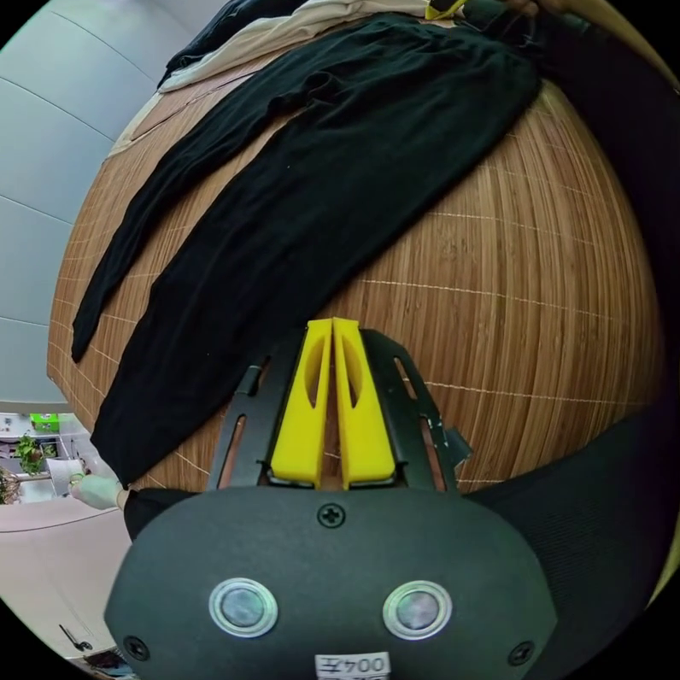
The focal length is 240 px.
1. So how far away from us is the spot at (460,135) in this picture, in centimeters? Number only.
18.9
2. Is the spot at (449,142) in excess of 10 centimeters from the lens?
yep
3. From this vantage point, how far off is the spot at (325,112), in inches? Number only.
9.2
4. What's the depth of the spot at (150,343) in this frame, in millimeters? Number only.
280
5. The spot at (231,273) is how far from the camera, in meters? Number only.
0.249
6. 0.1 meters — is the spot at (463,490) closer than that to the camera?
nope
